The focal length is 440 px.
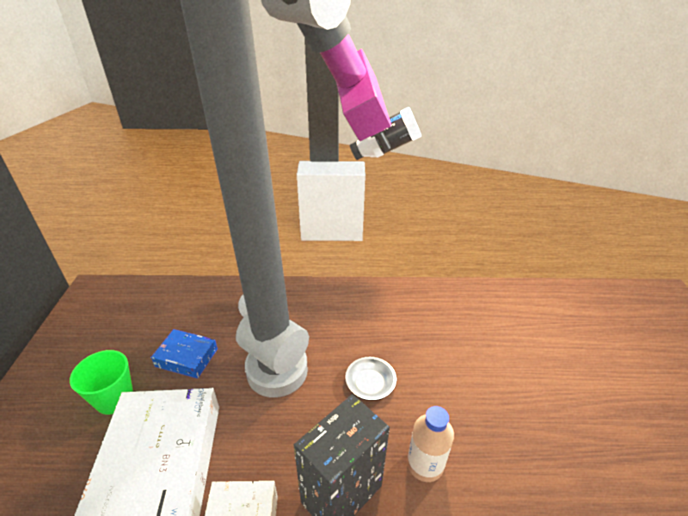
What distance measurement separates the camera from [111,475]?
1.923 feet

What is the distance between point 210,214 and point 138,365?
78.38 inches

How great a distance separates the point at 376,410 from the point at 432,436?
16.1cm

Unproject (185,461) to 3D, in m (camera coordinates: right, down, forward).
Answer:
(-0.218, 0.280, 0.601)

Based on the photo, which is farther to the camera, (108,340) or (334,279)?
(334,279)

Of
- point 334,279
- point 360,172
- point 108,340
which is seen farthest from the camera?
point 360,172

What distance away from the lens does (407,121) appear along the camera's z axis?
709 millimetres

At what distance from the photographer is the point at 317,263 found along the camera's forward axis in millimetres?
2318

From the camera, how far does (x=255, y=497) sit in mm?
570

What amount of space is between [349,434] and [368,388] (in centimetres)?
23.6

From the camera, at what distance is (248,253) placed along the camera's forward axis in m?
0.569

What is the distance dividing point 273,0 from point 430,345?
621mm

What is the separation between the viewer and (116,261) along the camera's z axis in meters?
2.322

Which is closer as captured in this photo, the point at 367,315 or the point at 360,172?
the point at 367,315

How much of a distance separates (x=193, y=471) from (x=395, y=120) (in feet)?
1.972

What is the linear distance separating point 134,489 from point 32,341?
0.438m

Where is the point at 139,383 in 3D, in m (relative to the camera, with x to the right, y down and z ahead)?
(-0.356, 0.220, 0.762)

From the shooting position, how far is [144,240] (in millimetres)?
2466

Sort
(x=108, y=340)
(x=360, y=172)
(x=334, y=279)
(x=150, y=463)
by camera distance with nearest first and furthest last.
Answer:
1. (x=150, y=463)
2. (x=108, y=340)
3. (x=334, y=279)
4. (x=360, y=172)

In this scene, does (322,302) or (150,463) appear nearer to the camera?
(150,463)

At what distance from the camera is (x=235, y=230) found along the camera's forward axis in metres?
0.552

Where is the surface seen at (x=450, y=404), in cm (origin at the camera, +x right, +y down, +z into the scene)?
(17.9, 24.6, 73.5)

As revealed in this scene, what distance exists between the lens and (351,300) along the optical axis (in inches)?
36.51
